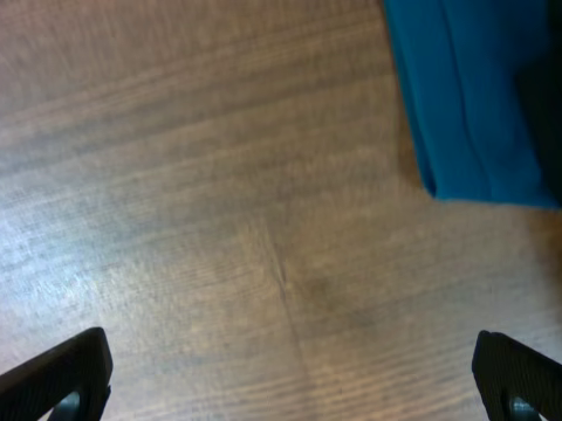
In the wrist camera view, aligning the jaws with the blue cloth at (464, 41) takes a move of 0.063 m to the right and 0.070 m up.
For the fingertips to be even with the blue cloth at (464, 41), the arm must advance 0.090 m.
